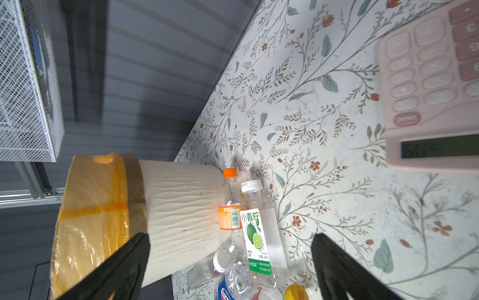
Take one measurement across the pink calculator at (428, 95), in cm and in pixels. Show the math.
Physical size ≈ 14.2 cm
Edge pixels: (428, 13), (428, 170)
Size in the image = 170 − 13 = 157 px
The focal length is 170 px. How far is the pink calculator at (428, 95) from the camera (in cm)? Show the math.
Distance from the camera = focal length × physical size ÷ size in the image = 170 × 14.2 ÷ 157 = 15.4 cm
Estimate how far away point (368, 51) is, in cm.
20.8
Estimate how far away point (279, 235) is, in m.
0.295
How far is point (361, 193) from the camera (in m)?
0.207
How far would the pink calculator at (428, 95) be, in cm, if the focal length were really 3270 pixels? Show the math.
Distance from the camera = focal length × physical size ÷ size in the image = 3270 × 14.2 ÷ 157 = 295.8 cm
